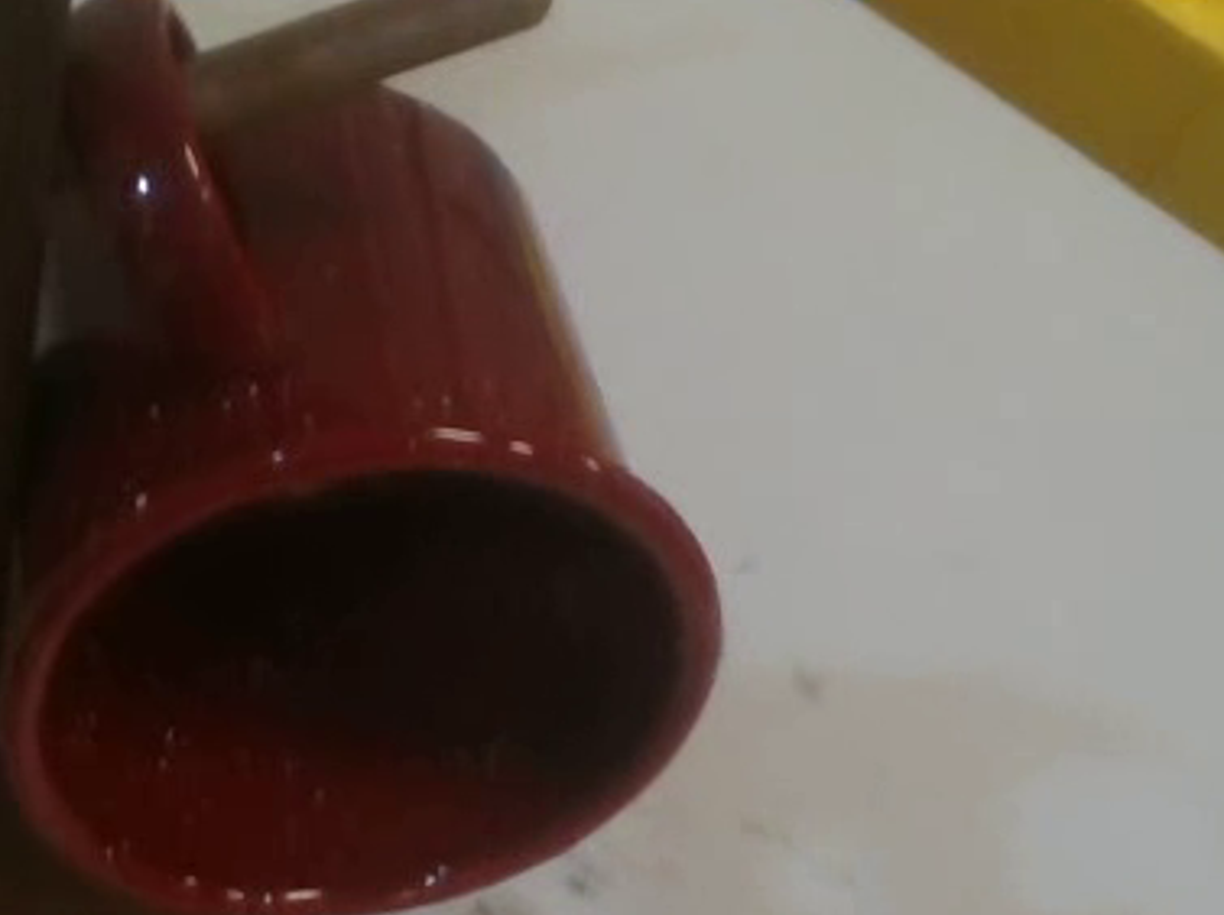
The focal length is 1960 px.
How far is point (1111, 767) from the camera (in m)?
0.42
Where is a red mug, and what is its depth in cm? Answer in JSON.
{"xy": [368, 631], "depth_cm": 33.3}
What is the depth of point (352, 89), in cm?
24.6
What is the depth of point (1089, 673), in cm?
43.4
